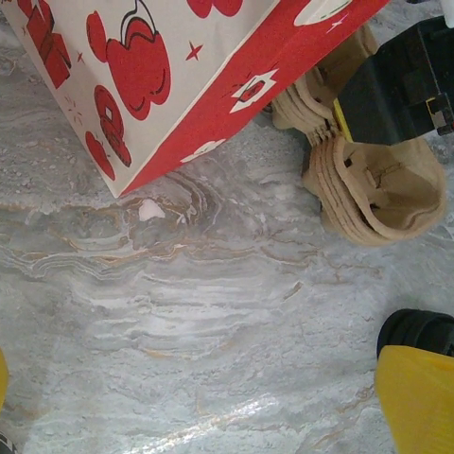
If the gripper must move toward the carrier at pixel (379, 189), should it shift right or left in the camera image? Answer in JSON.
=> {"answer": "right"}
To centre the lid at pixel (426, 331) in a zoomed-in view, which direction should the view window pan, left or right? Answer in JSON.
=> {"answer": "right"}
